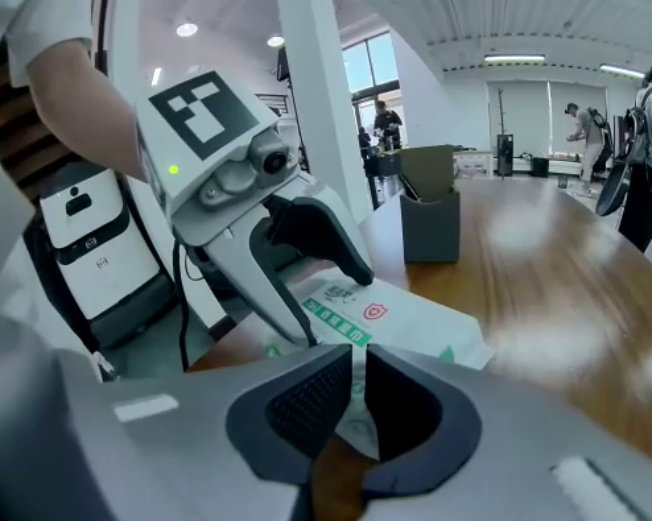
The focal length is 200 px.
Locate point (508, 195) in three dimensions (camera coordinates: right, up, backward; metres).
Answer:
(0.537, 0.190, -0.422)

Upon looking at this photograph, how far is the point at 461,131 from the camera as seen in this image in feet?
12.203

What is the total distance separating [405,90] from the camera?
3.892 metres

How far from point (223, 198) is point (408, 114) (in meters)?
6.036

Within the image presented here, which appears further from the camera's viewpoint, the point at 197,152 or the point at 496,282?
the point at 496,282

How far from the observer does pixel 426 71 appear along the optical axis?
132.40 inches

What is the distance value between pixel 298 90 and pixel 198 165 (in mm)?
1158

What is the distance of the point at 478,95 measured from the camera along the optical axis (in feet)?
9.938

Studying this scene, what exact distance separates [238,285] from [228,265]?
1.4cm

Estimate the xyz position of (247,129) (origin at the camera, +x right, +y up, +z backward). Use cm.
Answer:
(-5.4, 8.3, -11.3)

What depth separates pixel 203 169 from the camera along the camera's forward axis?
9.9cm

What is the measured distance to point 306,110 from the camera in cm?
90.9

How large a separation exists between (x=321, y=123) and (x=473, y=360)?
1126mm

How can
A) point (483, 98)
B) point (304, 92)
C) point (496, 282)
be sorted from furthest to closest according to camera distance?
point (483, 98) > point (304, 92) > point (496, 282)

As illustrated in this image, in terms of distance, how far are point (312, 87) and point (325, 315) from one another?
114.6 centimetres

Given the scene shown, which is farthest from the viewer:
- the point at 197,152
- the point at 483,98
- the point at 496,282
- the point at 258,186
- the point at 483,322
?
the point at 483,98

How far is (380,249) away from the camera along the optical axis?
343 millimetres

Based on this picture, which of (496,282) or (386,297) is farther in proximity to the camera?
(496,282)

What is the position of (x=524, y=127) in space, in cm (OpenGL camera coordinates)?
(479.7, 332.0, -280.3)

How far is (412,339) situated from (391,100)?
20.830 feet

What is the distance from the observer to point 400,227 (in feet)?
1.333

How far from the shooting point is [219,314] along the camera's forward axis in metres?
0.875

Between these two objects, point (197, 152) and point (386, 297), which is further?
point (386, 297)
